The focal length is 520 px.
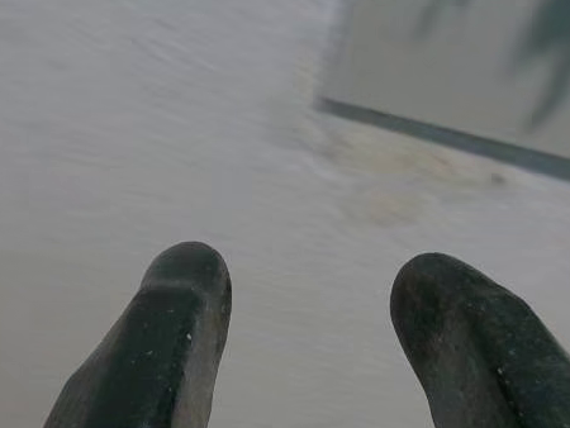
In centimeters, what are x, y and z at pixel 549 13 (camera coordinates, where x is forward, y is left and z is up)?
(21.1, -10.6, 8.1)

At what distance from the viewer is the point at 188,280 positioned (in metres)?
0.080

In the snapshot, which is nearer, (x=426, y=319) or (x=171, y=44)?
(x=426, y=319)

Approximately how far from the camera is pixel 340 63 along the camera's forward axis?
8.76 inches

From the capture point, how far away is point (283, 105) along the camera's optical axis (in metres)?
0.232

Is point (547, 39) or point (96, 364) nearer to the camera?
point (96, 364)

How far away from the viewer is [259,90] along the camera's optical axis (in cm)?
22.9

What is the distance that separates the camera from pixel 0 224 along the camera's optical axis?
0.260 m

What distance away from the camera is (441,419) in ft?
0.273

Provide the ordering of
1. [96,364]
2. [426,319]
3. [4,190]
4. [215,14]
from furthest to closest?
[4,190] > [215,14] > [426,319] > [96,364]

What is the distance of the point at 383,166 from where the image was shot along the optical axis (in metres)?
0.246

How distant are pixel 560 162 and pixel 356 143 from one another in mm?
97

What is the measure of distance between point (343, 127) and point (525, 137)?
0.271 feet

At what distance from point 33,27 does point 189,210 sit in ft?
0.343

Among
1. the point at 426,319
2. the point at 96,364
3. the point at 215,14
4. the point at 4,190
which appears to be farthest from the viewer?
the point at 4,190

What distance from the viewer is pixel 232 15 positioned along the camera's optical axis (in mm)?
214

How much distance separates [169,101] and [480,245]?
169 mm

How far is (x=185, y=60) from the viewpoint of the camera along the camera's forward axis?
0.223m

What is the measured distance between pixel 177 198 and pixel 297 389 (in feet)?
0.467

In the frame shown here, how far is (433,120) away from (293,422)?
20.8 centimetres

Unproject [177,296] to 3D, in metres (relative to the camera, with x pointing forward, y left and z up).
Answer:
(0.074, 0.015, -0.012)

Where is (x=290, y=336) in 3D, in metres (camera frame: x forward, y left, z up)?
(0.293, -0.003, -0.070)

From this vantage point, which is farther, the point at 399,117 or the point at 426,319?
the point at 399,117
